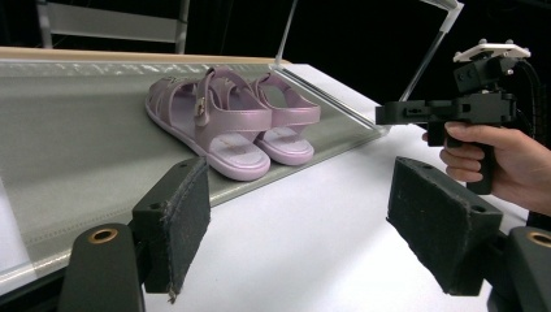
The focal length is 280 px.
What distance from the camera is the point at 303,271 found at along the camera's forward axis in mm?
202

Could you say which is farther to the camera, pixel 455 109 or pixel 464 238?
pixel 455 109

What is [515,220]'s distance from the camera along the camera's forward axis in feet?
1.136

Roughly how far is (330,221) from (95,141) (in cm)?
21.9

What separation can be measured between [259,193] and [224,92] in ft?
0.332

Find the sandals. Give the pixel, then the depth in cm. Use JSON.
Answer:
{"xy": [228, 122], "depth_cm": 22.8}

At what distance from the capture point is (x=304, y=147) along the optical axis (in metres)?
0.299

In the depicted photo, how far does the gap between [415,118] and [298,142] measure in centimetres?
12.6

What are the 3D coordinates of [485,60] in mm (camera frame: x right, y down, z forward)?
(226, -103, 302)

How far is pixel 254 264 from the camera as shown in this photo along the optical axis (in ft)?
0.641

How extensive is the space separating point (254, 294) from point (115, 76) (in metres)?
0.314

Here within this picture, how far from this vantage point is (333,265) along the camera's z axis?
0.213 m

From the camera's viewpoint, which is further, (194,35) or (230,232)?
(194,35)

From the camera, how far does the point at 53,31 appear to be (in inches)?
55.94

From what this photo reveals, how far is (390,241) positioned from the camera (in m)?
0.254

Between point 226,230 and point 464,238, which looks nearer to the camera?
point 464,238

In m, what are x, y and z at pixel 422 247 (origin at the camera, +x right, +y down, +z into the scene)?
(0.045, 0.028, 0.085)

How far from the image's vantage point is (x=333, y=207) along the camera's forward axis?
270 millimetres
